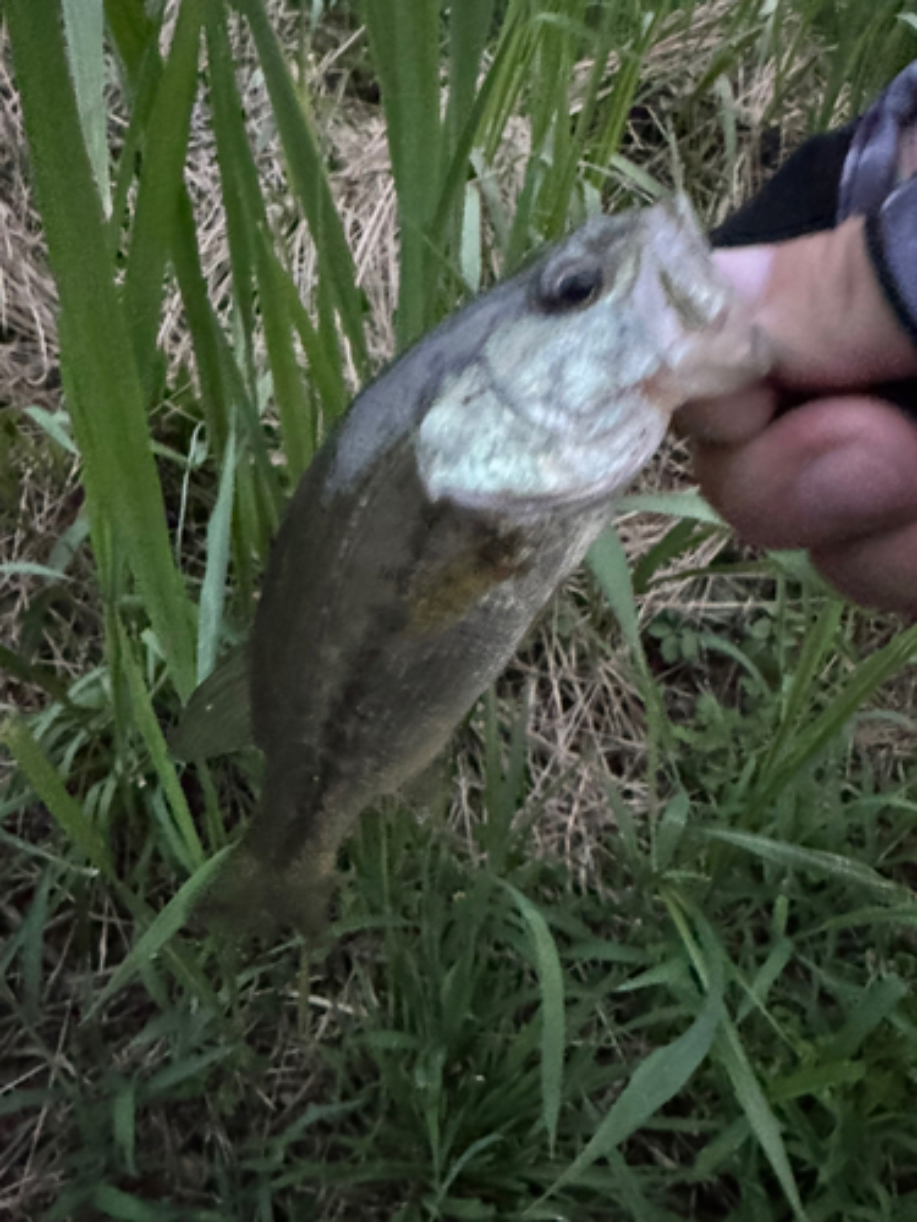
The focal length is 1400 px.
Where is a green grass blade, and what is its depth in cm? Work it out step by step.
Location: (546, 1013)
Edges: (509, 883), (553, 1152)
Size in the image = sqrt((553 - 509)**2 + (1152 - 883)**2) = 273 px
Physical size ~ 11.0 cm
Depth = focal length * physical size / size in the image = 1400 * 11.0 / 273 = 56.4 cm
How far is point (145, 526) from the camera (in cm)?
49.5
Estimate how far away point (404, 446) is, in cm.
50.3
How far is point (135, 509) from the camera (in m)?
0.489
